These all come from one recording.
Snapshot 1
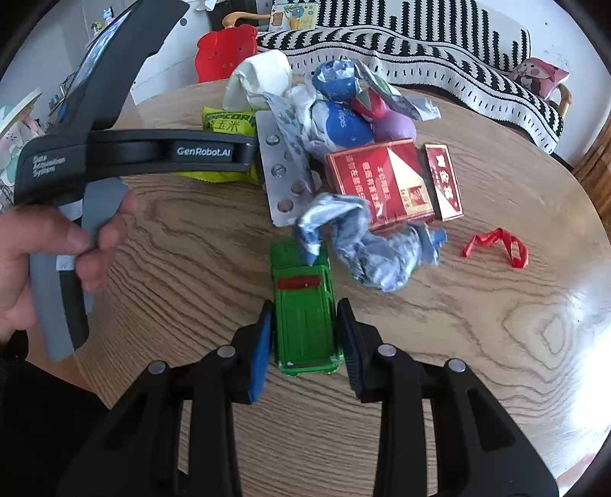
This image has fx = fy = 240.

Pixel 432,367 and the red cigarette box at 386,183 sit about 9.6 centimeters from each other.
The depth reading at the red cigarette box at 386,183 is 12.2 centimeters.
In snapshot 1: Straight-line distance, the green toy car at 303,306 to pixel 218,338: 5.2 centimeters.
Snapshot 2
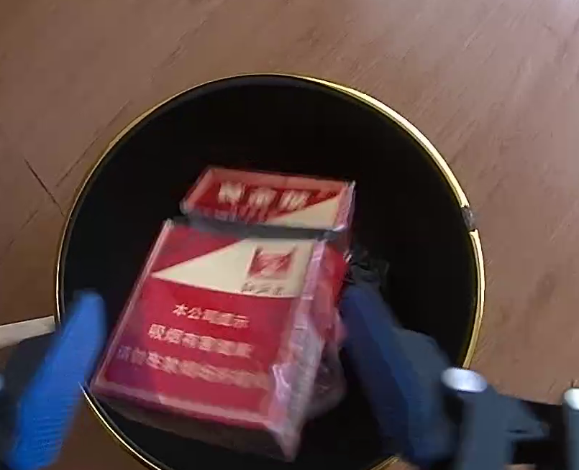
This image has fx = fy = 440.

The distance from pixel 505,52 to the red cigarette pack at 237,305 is 51.1 centimeters.
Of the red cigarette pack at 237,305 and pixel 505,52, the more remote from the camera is pixel 505,52.
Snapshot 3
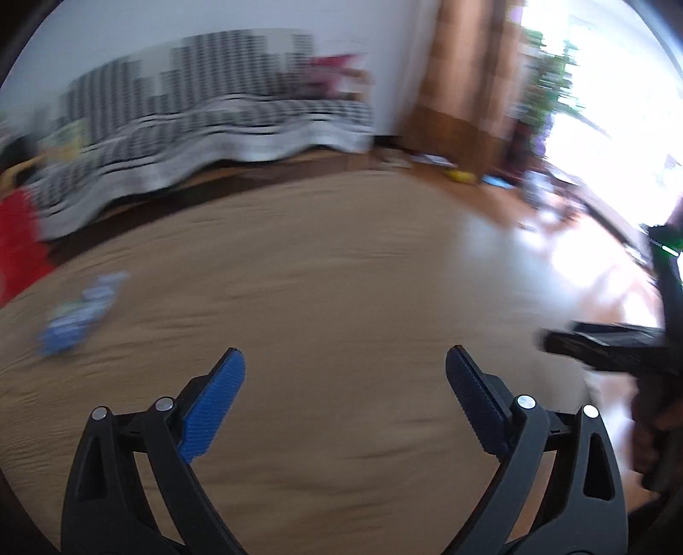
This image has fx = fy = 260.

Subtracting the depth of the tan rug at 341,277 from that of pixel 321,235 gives 4.9 centimeters.
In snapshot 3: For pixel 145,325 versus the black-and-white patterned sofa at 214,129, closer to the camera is pixel 145,325.
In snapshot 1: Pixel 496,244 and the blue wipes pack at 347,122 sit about 14.4 centimeters from each other.
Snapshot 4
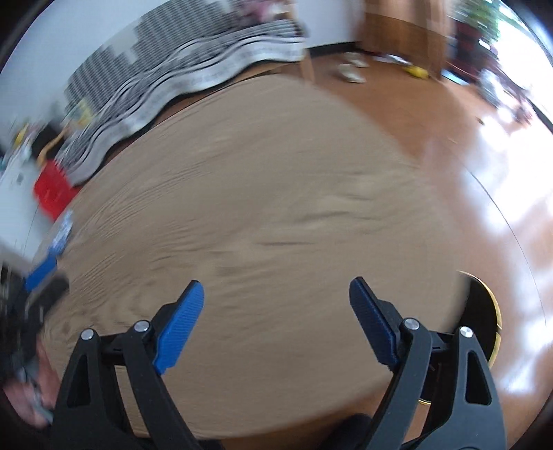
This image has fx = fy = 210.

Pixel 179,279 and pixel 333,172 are 18.3 centimeters apart.
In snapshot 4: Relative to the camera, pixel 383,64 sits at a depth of 115.8 centimeters.
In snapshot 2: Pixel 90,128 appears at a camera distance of 54.0 centimeters.
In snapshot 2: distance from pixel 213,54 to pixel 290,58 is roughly 10.1 centimeters
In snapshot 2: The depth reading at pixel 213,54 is 52.4 centimeters.
